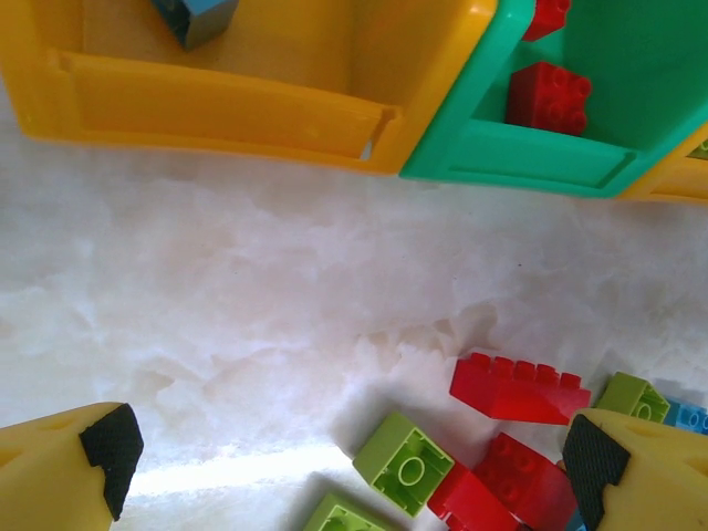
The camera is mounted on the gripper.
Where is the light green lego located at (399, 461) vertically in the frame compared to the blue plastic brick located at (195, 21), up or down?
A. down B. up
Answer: A
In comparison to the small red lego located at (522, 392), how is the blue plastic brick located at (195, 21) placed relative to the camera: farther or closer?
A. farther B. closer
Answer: B
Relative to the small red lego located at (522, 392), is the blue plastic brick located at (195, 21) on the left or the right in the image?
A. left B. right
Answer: A
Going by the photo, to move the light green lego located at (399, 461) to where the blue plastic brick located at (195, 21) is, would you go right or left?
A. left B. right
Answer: A
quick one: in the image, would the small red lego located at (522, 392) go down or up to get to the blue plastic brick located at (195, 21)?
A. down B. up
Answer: B
